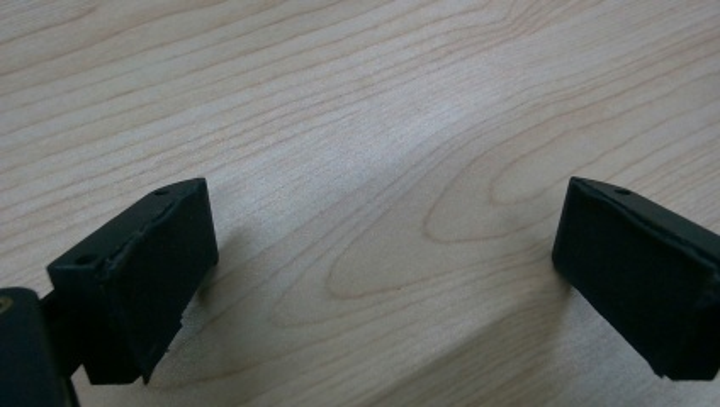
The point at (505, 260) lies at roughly 0.10m from the camera.
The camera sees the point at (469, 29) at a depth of 0.13m.
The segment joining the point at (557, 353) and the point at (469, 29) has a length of 0.11m.
